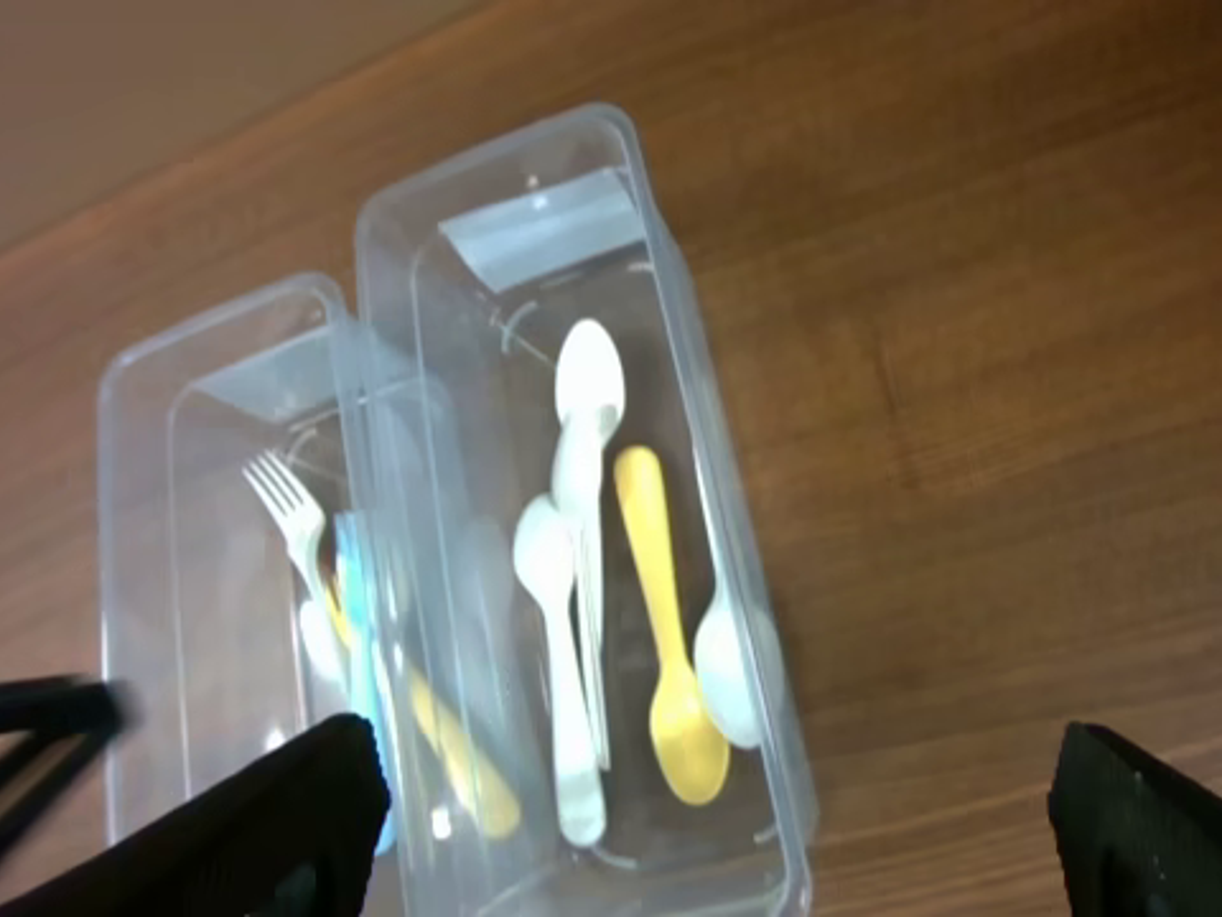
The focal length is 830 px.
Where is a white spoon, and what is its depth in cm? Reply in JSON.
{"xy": [546, 569], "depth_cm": 39.5}
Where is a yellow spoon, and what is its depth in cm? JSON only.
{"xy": [691, 747], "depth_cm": 34.8}
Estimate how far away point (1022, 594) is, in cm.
34.4
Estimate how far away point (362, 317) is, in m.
0.354
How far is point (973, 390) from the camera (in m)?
0.372
